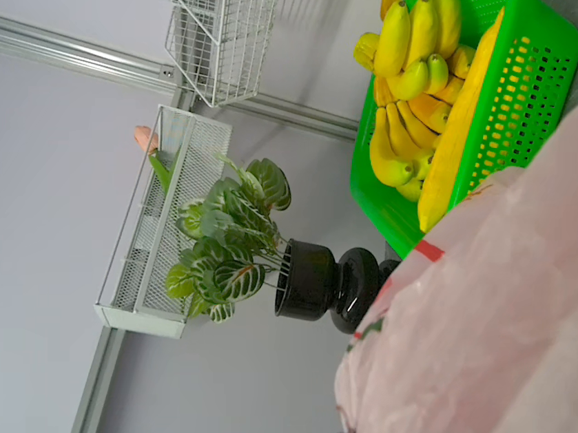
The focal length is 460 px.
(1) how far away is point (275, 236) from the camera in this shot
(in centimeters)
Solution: 58.6 cm
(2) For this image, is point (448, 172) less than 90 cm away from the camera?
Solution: yes
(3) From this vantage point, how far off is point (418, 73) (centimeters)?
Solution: 48.7 cm
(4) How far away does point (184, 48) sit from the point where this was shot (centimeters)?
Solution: 74.6 cm
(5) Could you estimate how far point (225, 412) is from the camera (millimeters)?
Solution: 675 mm
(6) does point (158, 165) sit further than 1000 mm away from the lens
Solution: no
